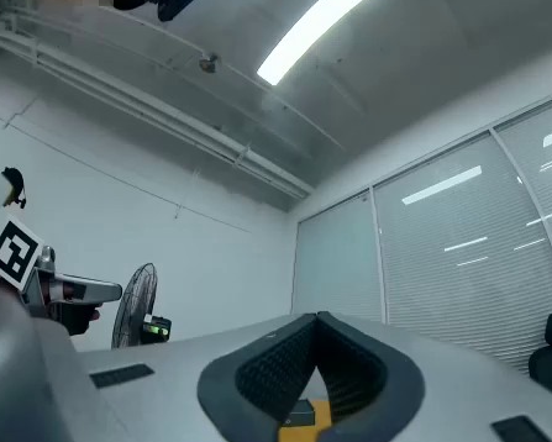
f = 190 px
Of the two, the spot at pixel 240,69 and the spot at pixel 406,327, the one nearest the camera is the spot at pixel 406,327.
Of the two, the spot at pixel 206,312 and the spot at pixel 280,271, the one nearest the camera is the spot at pixel 206,312.
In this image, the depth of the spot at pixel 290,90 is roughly 7 feet.
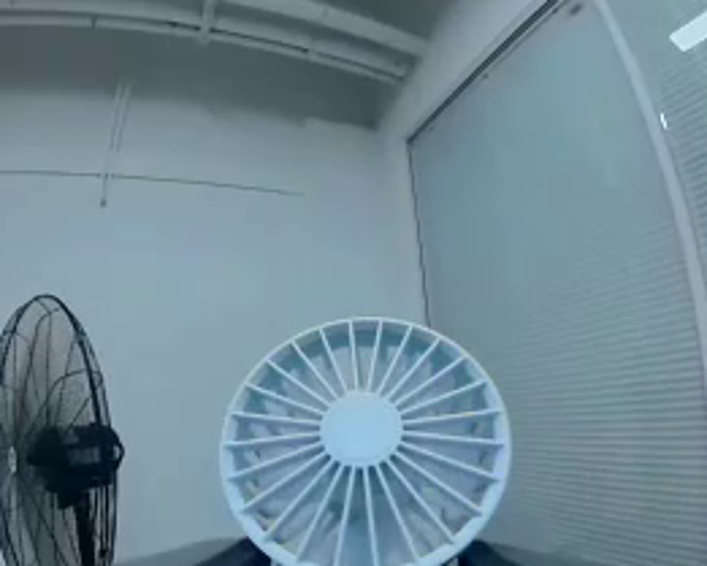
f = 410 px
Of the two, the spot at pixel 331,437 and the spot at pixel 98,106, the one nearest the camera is the spot at pixel 331,437.
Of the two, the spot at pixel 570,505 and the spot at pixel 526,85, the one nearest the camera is the spot at pixel 570,505.
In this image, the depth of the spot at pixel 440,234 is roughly 6 feet.
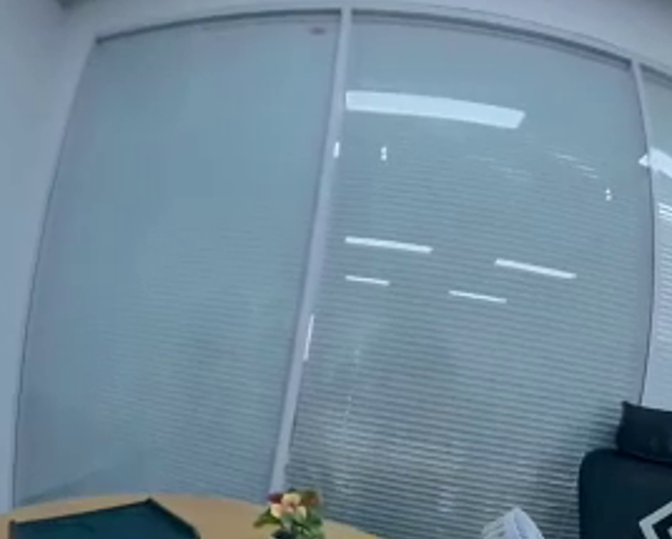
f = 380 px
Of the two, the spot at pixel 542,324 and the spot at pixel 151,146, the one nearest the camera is the spot at pixel 542,324.
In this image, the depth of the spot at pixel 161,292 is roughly 4 feet.
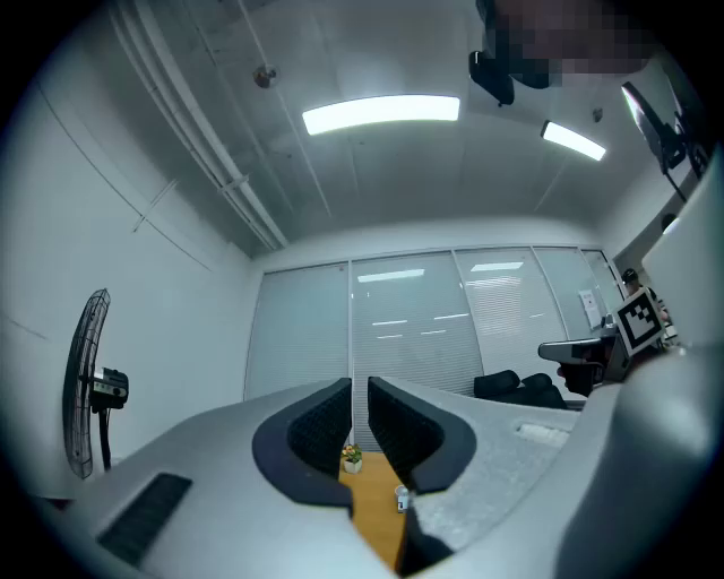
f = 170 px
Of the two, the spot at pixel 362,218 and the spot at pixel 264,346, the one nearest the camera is the spot at pixel 264,346.
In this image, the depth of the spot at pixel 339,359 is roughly 5 feet.
